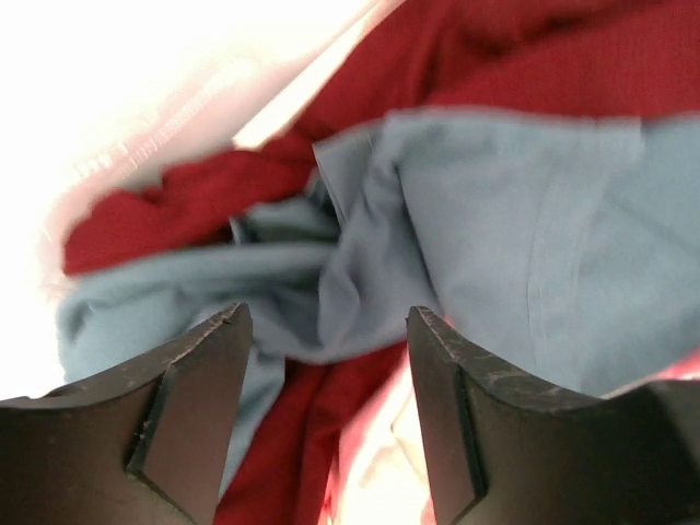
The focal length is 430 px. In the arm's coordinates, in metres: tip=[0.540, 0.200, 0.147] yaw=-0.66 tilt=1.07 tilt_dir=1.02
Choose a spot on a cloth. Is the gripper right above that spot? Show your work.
Cloth: pixel (592, 57)
Going straight down, the gripper lands at: (343, 319)
Gap right in the image ≈ 0.091 m
Gap up in the image ≈ 0.083 m
Image right, in the arm's axes = (cos(yaw), sin(yaw)) = (cos(-0.66), sin(-0.66)) = (0.790, -0.613)
Image up, in the arm's axes = (-sin(yaw), cos(yaw)) = (0.613, 0.790)
Move = gap right × image right + gap up × image up = 0.091 × (0.790, -0.613) + 0.083 × (0.613, 0.790) = (0.123, 0.010) m
New position = tip + move = (0.540, 0.200) + (0.123, 0.010) = (0.663, 0.210) m
Length of the move = √(0.123² + 0.010²) = 0.123 m
Lined up (within 0.02 m)? 0.123 ≥ 0.02, so no
